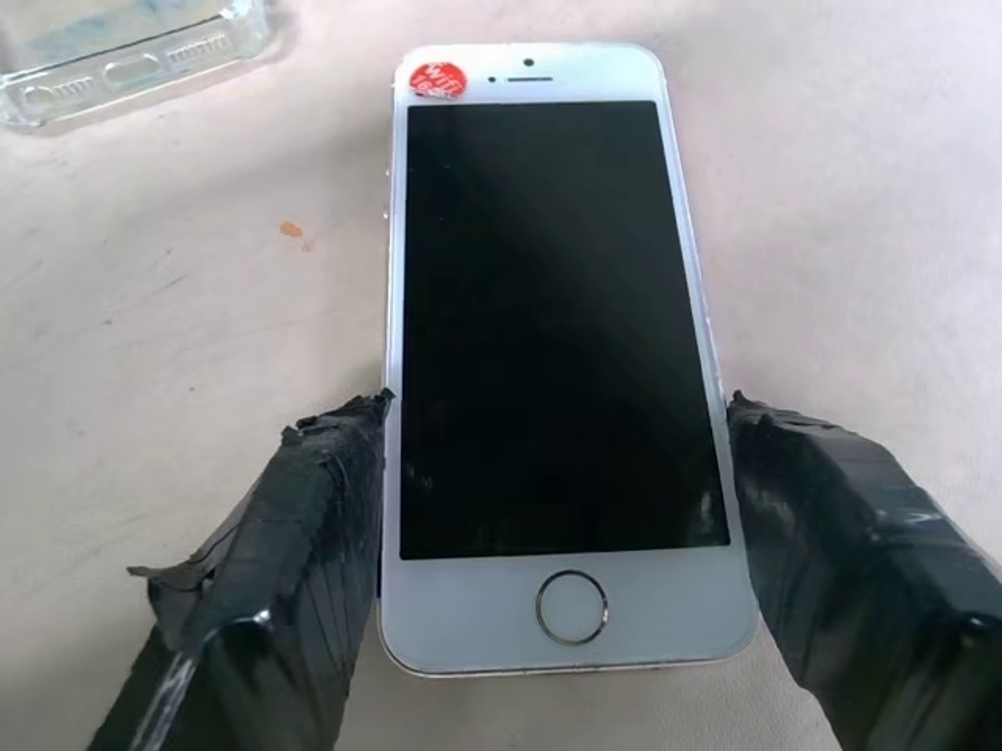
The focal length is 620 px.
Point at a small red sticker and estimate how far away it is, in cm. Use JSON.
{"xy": [436, 74], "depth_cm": 13.2}
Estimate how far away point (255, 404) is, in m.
0.11
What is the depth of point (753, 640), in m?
0.10
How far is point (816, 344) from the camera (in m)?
0.12
